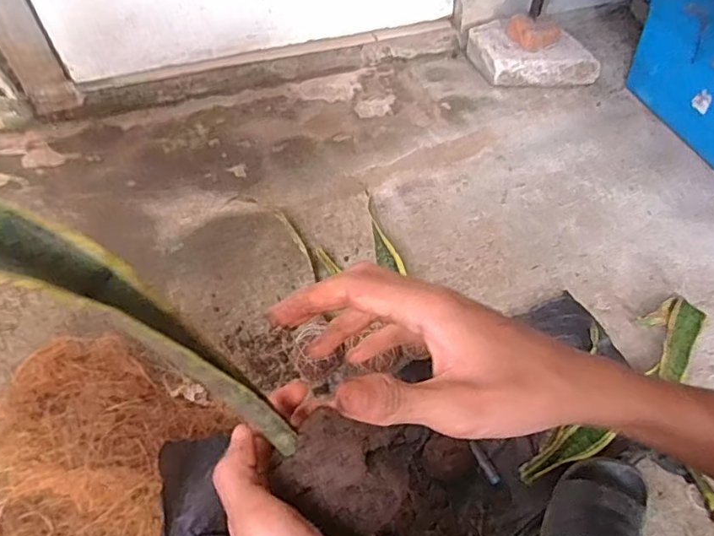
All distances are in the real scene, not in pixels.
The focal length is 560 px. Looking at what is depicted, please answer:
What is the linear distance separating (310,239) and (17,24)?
0.625 metres

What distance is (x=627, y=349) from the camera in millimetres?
809

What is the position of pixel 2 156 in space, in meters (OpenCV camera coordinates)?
(-0.640, -0.207, 1.119)

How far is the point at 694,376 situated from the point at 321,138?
2.581 ft

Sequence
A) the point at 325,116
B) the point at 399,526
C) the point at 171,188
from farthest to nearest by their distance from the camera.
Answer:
the point at 325,116 > the point at 171,188 > the point at 399,526

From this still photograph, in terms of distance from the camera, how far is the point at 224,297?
2.970 ft

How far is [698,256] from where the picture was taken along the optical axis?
2.945 feet

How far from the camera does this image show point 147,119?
1.175 m

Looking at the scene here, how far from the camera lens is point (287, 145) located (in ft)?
3.670

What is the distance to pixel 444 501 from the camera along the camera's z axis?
69.1 cm

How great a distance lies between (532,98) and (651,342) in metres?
0.632

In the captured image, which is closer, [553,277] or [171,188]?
[553,277]

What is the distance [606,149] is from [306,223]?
2.024 feet

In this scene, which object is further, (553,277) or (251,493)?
(553,277)

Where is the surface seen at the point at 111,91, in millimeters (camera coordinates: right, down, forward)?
(-476, -353, 1182)

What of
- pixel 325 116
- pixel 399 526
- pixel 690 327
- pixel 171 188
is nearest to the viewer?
pixel 399 526

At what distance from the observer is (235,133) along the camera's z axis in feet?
3.737

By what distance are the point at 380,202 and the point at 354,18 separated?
0.498 metres

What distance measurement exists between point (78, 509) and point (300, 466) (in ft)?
1.848

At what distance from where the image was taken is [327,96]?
120.8 cm

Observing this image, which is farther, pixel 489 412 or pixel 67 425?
pixel 67 425

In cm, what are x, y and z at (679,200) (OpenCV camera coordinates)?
(61.1, -12.8, 98.5)

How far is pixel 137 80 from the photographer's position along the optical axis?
3.888 feet
